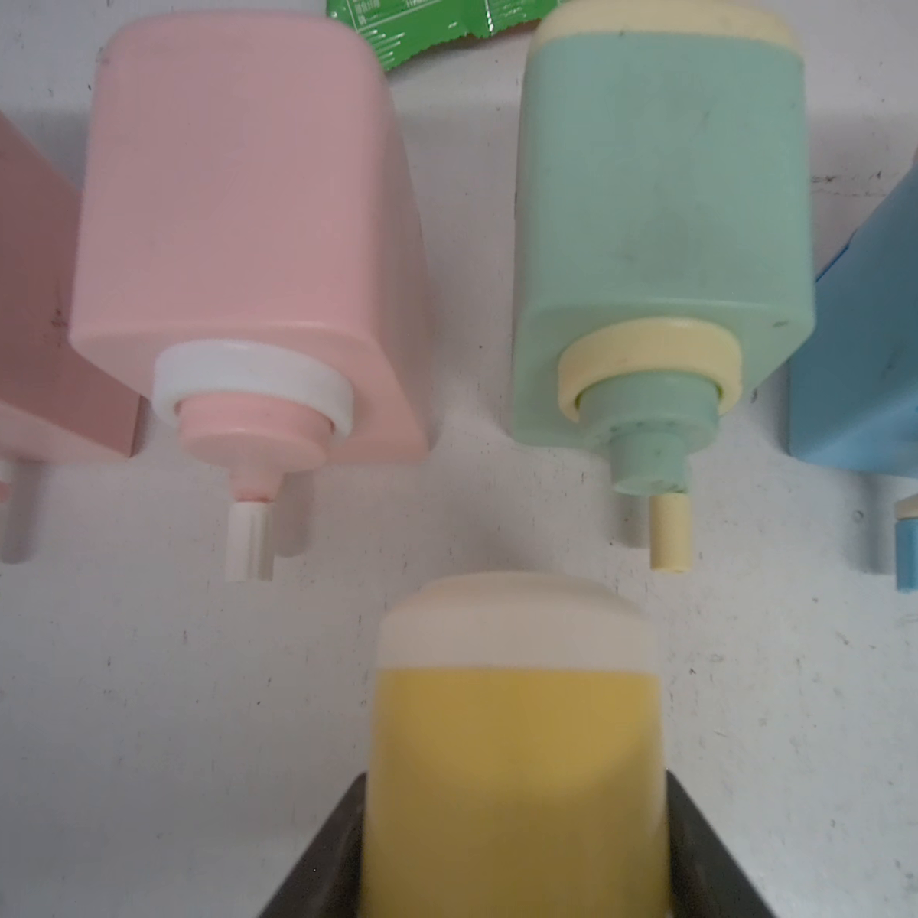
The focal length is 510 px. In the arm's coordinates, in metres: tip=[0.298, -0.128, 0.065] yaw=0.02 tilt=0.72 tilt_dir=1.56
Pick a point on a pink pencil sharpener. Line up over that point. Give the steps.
Pink pencil sharpener: pixel (252, 275)
Where the gripper would land: (487, 782)
Error right in the picture ≈ -0.040 m
Error up in the picture ≈ 0.081 m
Picture right, in the arm's axes = (cos(yaw), sin(yaw)) = (cos(0.02), sin(0.02)) = (1.000, 0.020)
Picture up, in the arm's axes = (-sin(yaw), cos(yaw)) = (-0.020, 1.000)
Move = error right × picture right + error up × picture up = -0.040 × (1.000, 0.020) + 0.081 × (-0.020, 1.000) = (-0.042, 0.080) m
Target = tip + move = (0.298, -0.128) + (-0.042, 0.080) = (0.256, -0.048) m
Length of the move = √((-0.042)² + 0.080²) = 0.090 m
Lined up before moving (within 0.02 m)? 0.090 ≥ 0.02, so no
